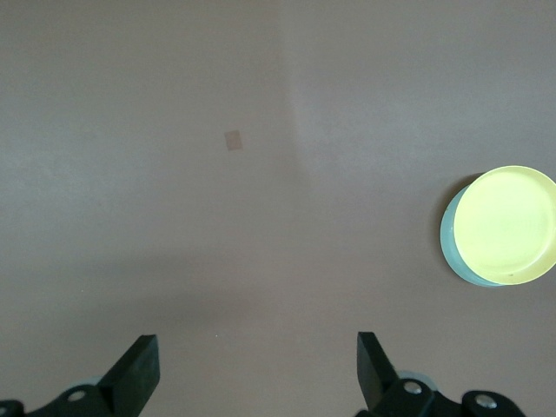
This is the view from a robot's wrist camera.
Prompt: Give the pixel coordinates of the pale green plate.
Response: (449,250)

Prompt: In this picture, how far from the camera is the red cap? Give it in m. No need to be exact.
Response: Not in frame

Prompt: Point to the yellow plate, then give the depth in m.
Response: (508,222), 0.53 metres

